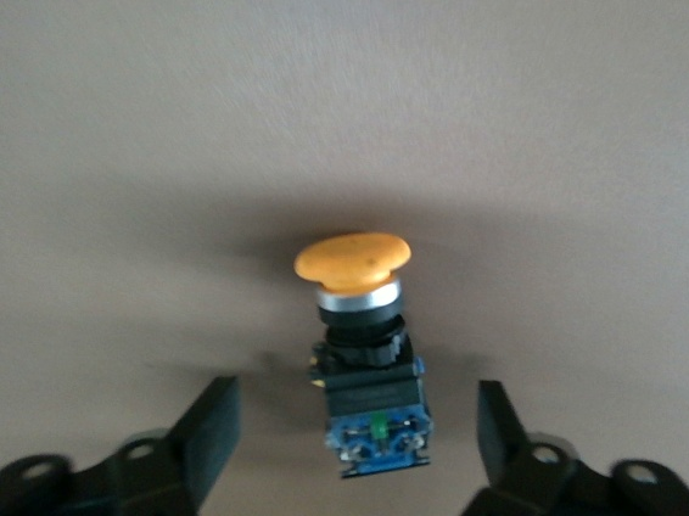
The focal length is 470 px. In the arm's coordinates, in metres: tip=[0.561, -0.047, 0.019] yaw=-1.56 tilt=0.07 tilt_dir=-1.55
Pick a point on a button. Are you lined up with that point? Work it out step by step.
Button: at (360, 353)
Where the gripper would land: (361, 397)
Error right in the image ≈ 0.000 m
Error up in the image ≈ 0.018 m
Image right, in the arm's axes = (cos(yaw), sin(yaw)) = (cos(-1.56), sin(-1.56)) = (0.011, -1.000)
Image up, in the arm's axes = (-sin(yaw), cos(yaw)) = (1.000, 0.011)
Move = error right × image right + error up × image up = 0.000 × (0.011, -1.000) + 0.018 × (1.000, 0.011) = (0.018, 0.000) m
Goal = tip + move = (0.561, -0.047) + (0.018, 0.000) = (0.579, -0.047) m
Distance to move = √(0.018² + 0.000²) = 0.018 m
Lined up (within 0.02 m)? 0.018 < 0.02, so yes
